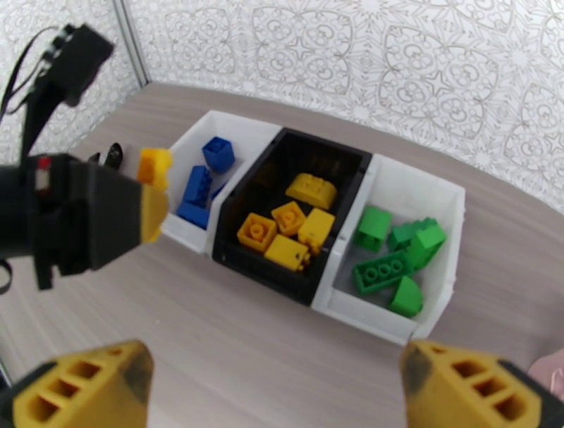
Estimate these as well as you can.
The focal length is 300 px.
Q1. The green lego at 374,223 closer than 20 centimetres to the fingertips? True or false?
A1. False

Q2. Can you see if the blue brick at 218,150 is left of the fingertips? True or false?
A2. True

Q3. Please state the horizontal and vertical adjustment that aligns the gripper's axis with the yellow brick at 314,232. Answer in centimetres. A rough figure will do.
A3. Shift 4 centimetres right and 8 centimetres down.

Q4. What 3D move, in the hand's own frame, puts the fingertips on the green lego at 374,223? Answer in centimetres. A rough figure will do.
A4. It's 11 centimetres right, 7 centimetres down and 23 centimetres forward in the gripper's frame.

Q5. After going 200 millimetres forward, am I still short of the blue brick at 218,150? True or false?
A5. True

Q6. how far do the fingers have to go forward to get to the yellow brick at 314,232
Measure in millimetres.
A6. 223 millimetres ahead.

